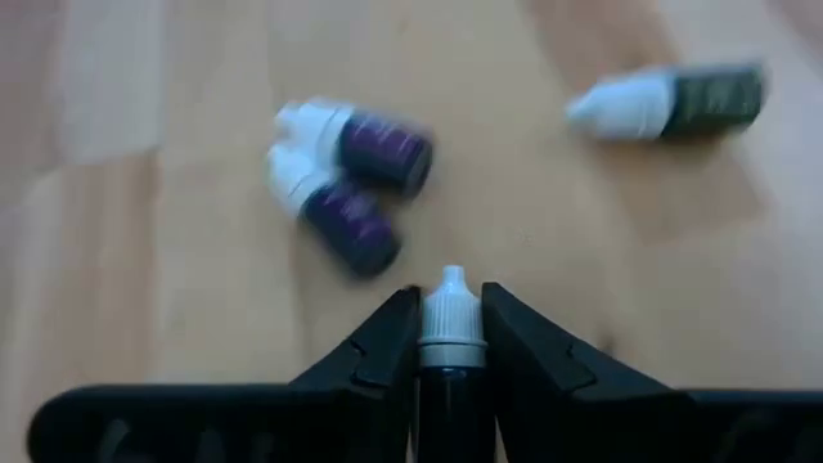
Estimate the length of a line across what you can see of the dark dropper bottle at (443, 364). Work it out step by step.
True size ≈ 1.4 cm
Endpoints: (421, 364), (485, 364)
Size in the image = 485 − 421 = 64 px
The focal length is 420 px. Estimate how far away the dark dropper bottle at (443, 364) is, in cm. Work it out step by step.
Distance = focal length × true size ÷ size in the image = 420 × 1.4 ÷ 64 = 9.2 cm
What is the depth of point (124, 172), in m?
0.122
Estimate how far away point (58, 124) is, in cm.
13.0
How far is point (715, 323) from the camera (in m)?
0.093
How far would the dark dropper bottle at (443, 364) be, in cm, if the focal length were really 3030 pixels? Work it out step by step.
Distance = focal length × true size ÷ size in the image = 3030 × 1.4 ÷ 64 = 66.3 cm
